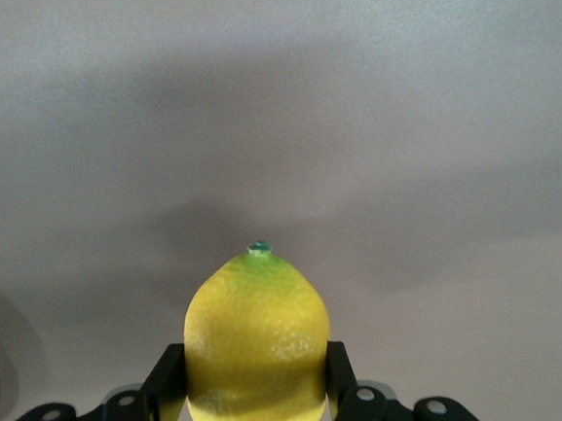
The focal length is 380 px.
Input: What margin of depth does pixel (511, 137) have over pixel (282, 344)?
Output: 9.2 centimetres
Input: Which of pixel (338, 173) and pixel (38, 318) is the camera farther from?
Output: pixel (38, 318)
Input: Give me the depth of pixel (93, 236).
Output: 27.8 centimetres
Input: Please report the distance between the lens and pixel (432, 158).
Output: 23.3 centimetres
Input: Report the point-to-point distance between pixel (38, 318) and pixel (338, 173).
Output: 28.1 centimetres
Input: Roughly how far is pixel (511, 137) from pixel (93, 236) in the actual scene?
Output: 28.9 centimetres
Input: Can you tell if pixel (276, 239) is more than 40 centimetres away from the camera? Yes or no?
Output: no
